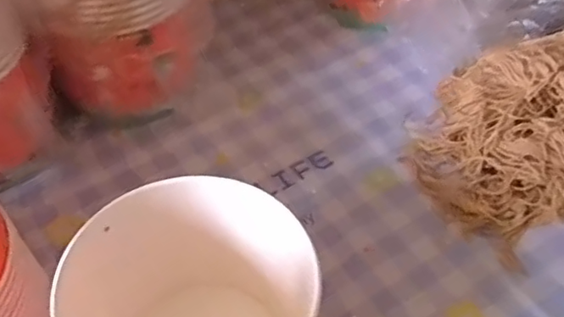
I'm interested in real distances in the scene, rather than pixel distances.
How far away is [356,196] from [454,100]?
0.497 feet

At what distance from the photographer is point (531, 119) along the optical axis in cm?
55.9

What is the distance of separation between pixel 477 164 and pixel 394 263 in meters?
0.134

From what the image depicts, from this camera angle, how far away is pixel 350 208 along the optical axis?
1.813 feet

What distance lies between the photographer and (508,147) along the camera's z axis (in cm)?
54.5

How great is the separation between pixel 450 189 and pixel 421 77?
15.2cm

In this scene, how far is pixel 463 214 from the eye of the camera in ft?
1.760

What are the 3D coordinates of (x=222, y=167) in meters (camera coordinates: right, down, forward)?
(-0.058, 0.010, 0.565)

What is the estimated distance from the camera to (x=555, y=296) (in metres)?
0.494

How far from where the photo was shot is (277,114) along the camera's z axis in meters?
0.619

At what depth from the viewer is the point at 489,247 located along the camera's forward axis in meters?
0.517

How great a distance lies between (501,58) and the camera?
1.922 ft

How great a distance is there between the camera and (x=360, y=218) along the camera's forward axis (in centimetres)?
54.2

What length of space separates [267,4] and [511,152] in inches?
15.39

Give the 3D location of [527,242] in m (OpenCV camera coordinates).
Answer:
(0.227, 0.079, 0.529)

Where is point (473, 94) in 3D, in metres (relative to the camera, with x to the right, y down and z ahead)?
(0.193, -0.062, 0.585)

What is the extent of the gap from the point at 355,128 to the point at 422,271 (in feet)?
0.607

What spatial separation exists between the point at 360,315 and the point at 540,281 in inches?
6.58
